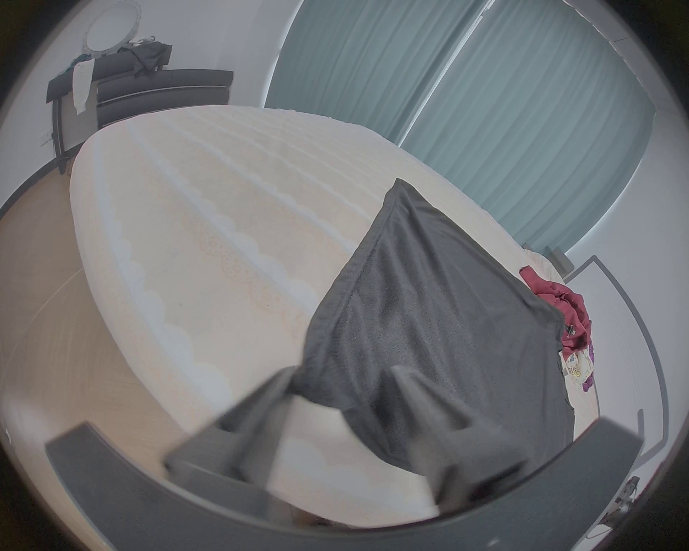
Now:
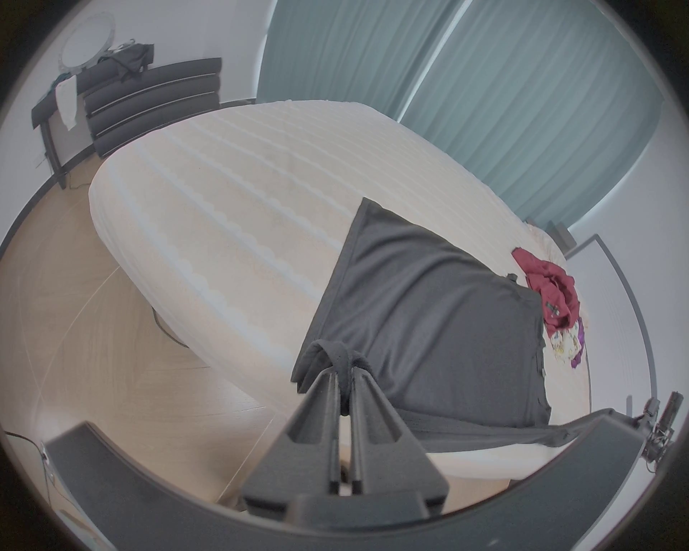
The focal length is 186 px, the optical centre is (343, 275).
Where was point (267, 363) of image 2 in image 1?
[187, 394]
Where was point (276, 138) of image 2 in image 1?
[272, 131]
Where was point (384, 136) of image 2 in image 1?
[386, 151]
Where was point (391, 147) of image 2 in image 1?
[393, 160]
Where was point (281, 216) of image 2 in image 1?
[259, 190]
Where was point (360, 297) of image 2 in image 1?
[361, 300]
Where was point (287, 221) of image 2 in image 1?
[266, 195]
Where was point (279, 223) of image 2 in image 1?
[254, 195]
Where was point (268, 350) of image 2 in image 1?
[190, 372]
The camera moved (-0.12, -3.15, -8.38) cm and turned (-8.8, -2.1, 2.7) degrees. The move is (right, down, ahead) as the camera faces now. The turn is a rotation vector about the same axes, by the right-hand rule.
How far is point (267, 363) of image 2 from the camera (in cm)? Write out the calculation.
In image 1: (187, 394)
Lens distortion: too large to triangulate
Estimated depth ≈ 16.3 cm
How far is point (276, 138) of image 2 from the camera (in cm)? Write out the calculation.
In image 1: (272, 131)
Lens distortion: too large to triangulate
Estimated depth ≈ 37.5 cm
